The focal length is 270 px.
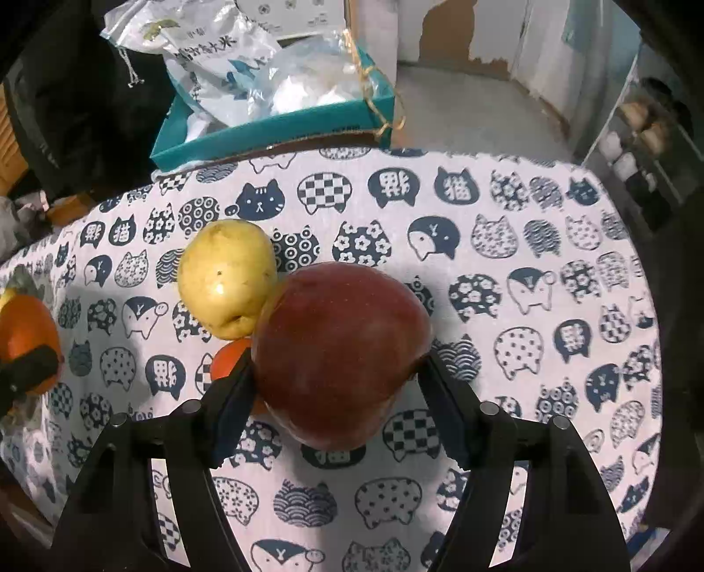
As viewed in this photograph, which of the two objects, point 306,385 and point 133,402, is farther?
point 133,402

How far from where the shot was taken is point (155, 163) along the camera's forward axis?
0.966 feet

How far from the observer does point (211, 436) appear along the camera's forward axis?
6.1 cm

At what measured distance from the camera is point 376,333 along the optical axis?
7.9cm

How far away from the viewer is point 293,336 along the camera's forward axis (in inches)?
3.21

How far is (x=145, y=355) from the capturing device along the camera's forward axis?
16.5cm

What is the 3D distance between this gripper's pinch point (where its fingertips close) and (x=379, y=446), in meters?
0.066

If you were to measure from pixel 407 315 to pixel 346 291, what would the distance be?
0.070ft

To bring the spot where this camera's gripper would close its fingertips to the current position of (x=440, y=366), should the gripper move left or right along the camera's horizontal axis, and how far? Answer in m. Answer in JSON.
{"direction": "right", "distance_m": 0.035}

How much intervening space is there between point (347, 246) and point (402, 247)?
3.9 centimetres

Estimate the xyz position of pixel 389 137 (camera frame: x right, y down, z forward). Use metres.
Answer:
(0.070, -0.212, 0.346)

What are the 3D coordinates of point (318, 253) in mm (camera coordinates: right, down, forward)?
(-15, -22, 191)

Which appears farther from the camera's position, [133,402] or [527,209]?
[527,209]

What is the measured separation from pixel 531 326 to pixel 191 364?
245 mm

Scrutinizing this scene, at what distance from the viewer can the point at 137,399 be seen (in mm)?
153

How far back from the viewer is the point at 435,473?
0.130 metres

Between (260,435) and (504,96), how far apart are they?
1583mm

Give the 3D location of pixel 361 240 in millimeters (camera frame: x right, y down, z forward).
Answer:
(15, -32, 190)

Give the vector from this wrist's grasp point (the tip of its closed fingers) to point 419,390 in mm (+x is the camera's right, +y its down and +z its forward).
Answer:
(48, 29, 25)

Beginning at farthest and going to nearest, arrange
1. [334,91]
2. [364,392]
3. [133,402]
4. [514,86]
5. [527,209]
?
[514,86] > [334,91] > [527,209] > [133,402] > [364,392]

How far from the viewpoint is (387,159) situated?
196 millimetres

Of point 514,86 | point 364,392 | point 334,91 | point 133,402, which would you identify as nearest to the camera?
point 364,392

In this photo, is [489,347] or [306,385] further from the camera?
[489,347]

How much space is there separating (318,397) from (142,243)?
0.225 m

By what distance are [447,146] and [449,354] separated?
839mm

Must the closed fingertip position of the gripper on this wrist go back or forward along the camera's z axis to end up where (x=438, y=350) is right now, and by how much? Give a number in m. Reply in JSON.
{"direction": "forward", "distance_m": 0.034}

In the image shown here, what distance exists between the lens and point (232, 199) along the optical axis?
199 millimetres
